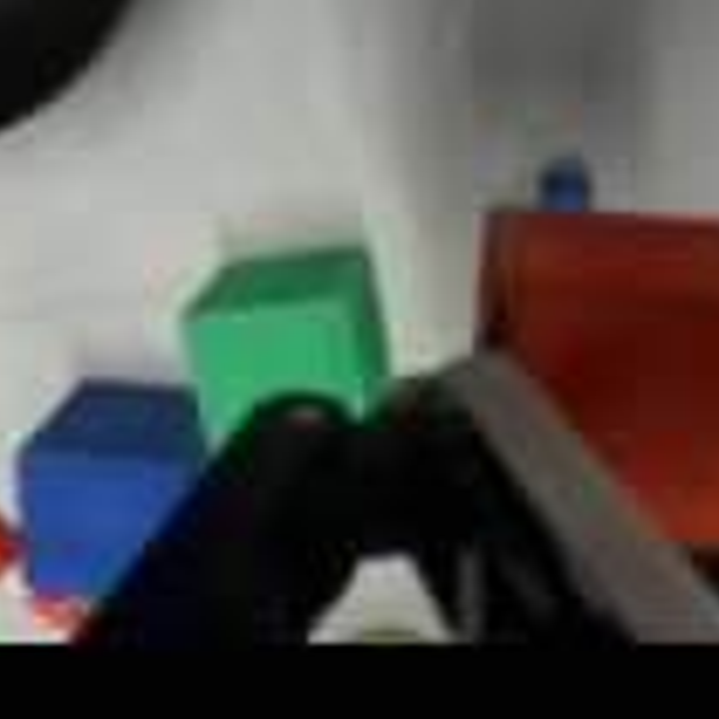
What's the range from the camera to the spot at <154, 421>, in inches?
Close to 12.7 inches.
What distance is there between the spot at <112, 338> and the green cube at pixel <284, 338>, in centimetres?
Around 9.5 centimetres.
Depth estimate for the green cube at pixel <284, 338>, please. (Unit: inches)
I'd estimate 10.8 inches.
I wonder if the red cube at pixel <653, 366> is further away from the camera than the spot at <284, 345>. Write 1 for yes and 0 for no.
0
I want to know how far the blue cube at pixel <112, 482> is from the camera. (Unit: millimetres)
The depth is 305 millimetres.
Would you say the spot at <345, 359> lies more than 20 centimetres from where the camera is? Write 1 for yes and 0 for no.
1
